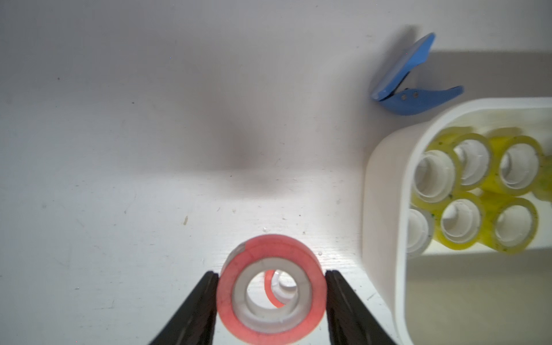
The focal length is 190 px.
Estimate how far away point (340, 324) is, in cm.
7.7
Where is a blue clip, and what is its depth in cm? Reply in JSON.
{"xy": [412, 101], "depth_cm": 15.0}
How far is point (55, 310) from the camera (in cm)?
17.0
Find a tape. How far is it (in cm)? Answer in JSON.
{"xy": [257, 325], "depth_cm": 9.1}
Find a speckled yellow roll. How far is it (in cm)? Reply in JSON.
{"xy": [458, 220], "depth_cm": 17.7}
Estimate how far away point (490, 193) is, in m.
0.172
